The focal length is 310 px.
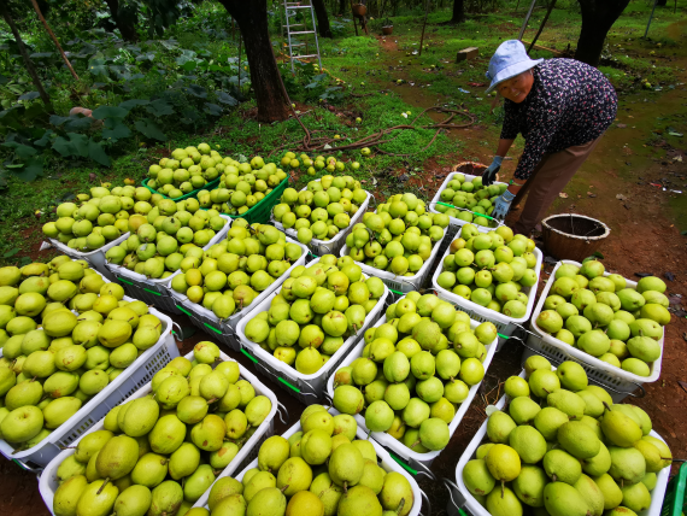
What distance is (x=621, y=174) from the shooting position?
6317 mm

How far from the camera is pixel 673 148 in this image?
272 inches

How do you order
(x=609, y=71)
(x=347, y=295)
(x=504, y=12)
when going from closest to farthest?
(x=347, y=295) < (x=609, y=71) < (x=504, y=12)

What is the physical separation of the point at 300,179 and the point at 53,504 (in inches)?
199

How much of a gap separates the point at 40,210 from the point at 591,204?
9372mm

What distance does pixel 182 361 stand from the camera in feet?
7.71

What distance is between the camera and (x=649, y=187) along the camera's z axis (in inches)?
233

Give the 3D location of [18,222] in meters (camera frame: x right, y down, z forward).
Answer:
(-5.26, -0.58, 4.97)

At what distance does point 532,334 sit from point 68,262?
4.51 metres

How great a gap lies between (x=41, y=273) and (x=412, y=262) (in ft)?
12.4

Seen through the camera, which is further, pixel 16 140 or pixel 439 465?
pixel 16 140

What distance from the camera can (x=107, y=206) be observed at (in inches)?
154

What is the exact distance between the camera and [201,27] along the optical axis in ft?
57.8

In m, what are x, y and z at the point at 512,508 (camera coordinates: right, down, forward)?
(0.92, 1.36, 1.74)

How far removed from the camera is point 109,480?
5.64 feet

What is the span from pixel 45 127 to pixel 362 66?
32.9ft

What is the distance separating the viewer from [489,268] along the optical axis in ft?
9.99

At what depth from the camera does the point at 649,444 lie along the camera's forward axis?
74.5 inches

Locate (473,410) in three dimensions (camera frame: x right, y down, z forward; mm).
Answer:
(1258, 1481, 3099)

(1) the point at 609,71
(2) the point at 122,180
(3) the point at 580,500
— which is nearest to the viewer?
(3) the point at 580,500

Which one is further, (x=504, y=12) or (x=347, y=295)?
(x=504, y=12)

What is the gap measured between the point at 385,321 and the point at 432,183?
154 inches

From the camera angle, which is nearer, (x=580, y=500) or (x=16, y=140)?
(x=580, y=500)
